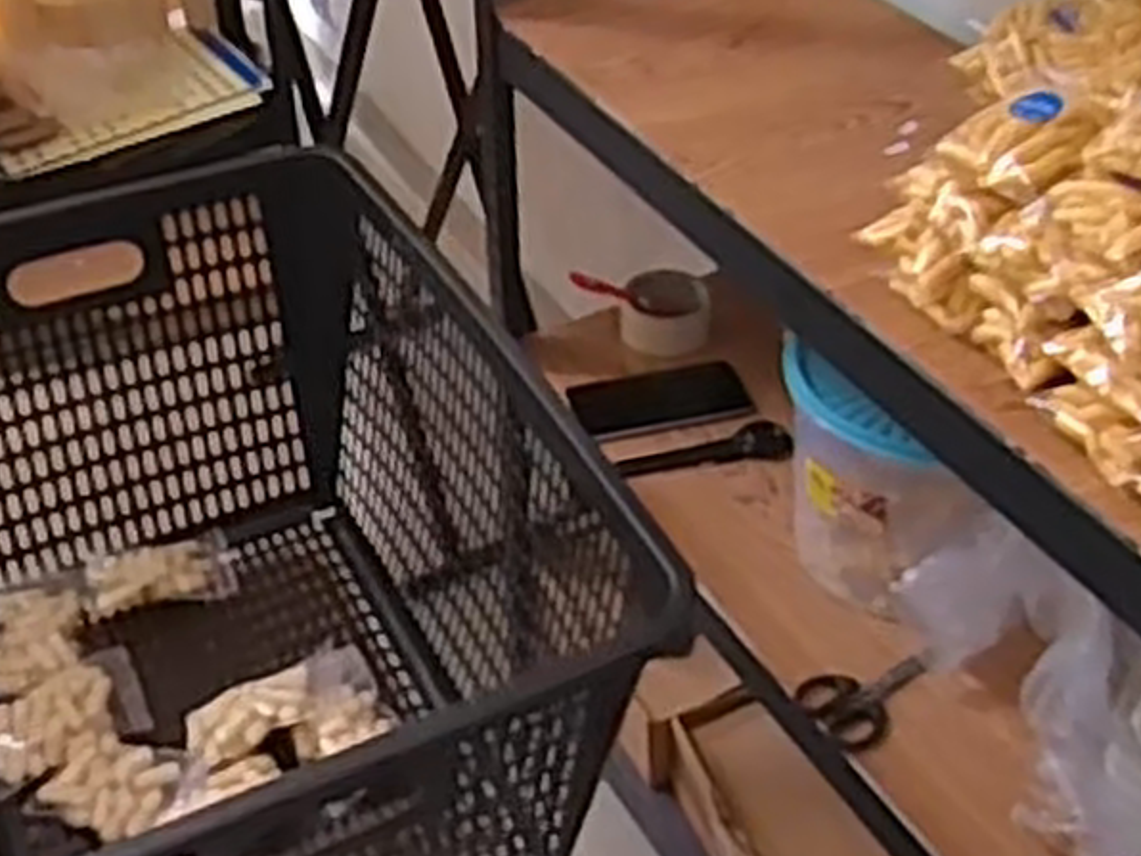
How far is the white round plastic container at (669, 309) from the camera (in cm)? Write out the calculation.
Endpoints: (664, 267), (664, 363)
Real size ≈ 9.1 cm
Size in pixels = 363 - 267 = 96 px
Focal length ≈ 1490 px
Distance = focal length · real size / size in pixels = 1490 · 9.1 / 96 = 141.2 cm
